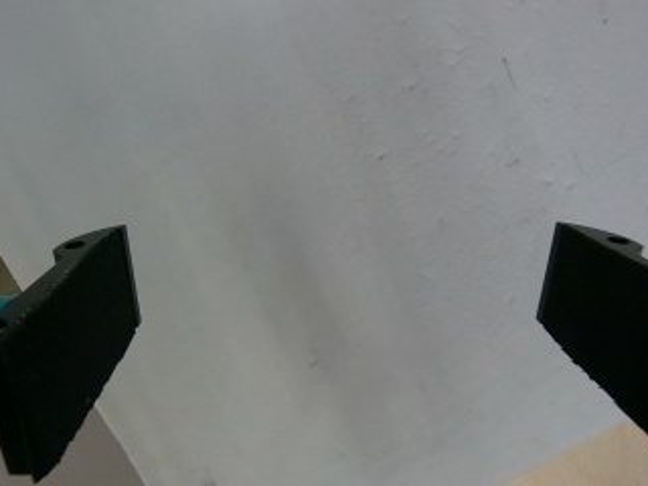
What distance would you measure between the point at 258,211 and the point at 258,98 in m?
0.049

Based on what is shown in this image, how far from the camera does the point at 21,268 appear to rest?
0.182 m

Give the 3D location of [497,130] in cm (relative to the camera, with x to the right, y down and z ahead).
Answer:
(7.7, -5.0, 20.2)

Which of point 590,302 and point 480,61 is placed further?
point 480,61

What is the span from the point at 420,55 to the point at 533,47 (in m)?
0.051

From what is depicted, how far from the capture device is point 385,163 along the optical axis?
0.197 meters

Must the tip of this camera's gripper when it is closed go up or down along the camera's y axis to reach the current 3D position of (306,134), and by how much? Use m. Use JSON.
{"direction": "up", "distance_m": 0.054}

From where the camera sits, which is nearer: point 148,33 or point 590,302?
point 590,302

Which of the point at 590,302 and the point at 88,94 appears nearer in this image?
the point at 590,302

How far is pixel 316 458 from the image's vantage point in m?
0.207

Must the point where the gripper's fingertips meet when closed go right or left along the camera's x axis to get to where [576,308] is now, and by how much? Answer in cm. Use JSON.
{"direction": "right", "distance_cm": 5.2}

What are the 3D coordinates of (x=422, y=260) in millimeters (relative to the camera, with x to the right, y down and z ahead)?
(44, 8, 204)

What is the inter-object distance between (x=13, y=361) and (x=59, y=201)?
147mm

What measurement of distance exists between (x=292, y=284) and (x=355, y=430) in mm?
76

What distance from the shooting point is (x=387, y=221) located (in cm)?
20.0

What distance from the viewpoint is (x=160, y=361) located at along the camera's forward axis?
194mm

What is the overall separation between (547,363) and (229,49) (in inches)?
8.07

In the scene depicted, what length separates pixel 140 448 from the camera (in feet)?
0.645

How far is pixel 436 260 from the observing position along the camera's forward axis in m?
0.205

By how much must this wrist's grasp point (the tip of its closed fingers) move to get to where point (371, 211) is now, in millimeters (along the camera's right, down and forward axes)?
(20, -20, 86)

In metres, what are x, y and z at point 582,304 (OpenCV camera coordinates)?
(0.053, 0.013, 0.094)

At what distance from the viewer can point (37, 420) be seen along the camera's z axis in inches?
2.44

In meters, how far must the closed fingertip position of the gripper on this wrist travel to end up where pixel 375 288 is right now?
0.094

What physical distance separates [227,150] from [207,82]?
0.030 meters

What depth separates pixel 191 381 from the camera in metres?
0.196
